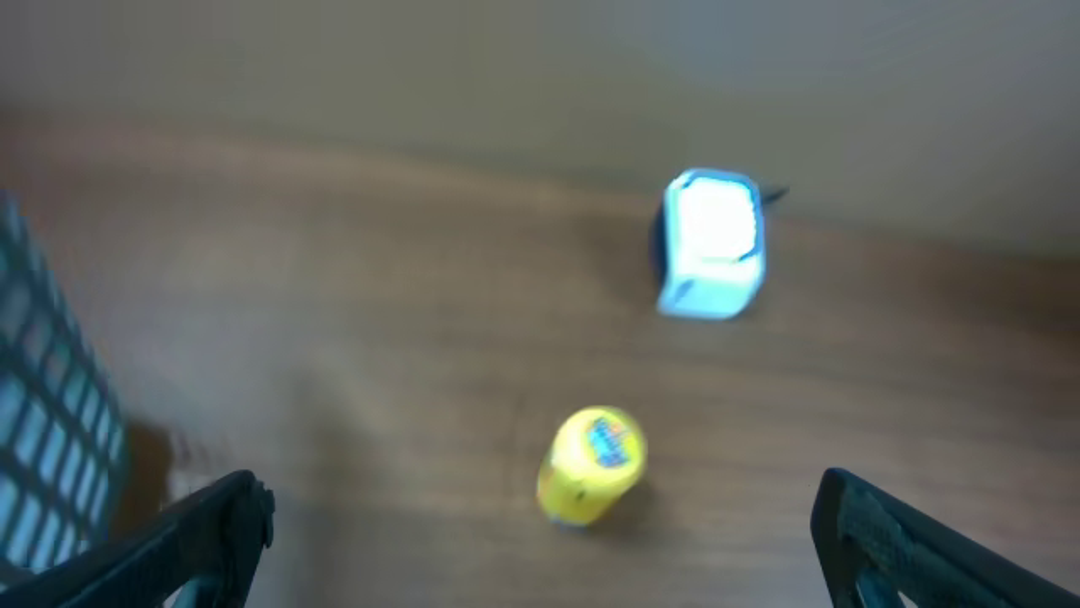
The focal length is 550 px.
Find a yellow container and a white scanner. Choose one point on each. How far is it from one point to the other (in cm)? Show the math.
Yellow container: pixel (591, 465), depth ≈ 33.7 cm
White scanner: pixel (709, 240), depth ≈ 52.4 cm
Difference in the image plane ≈ 20.7 cm
Depth difference = 52.4 - 33.7 = 18.7 cm
Straight-line distance = √(difference in the image plane² + depth difference²) = √(20.7² + 18.7²) = 27.9 cm
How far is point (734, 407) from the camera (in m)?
0.496
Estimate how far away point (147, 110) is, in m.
0.575
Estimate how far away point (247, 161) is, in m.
0.573
